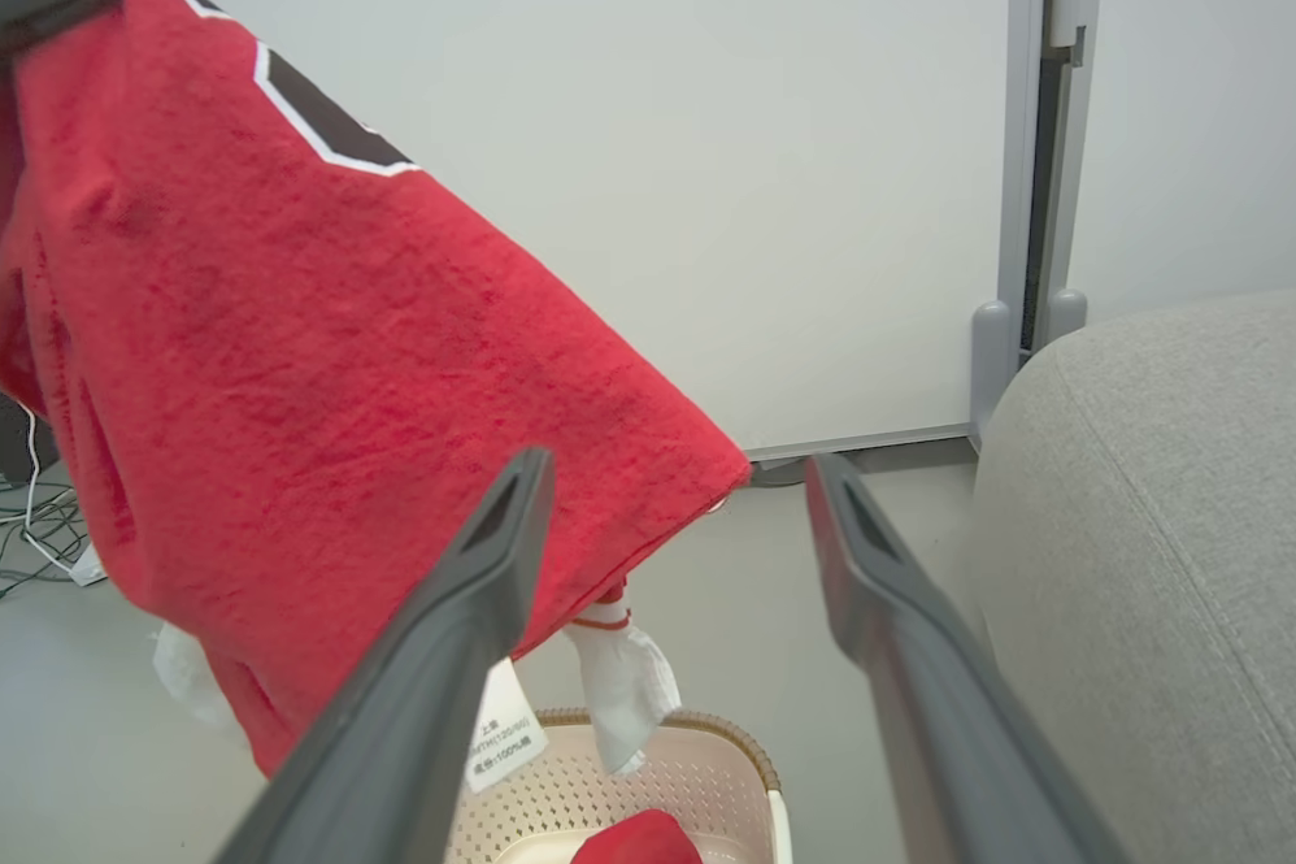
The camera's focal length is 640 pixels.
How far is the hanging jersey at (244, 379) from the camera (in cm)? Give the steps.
Physical size ≈ 11.6 cm
Endpoints: (84, 508), (463, 204)
Size in pixels = √((463 - 84)² + (508 - 204)²) = 486 px
Depth = focal length · physical size / size in pixels = 640 · 11.6 / 486 = 15.3 cm
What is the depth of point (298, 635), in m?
0.155
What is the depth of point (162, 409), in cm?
13.7
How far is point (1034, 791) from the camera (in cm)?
5.5
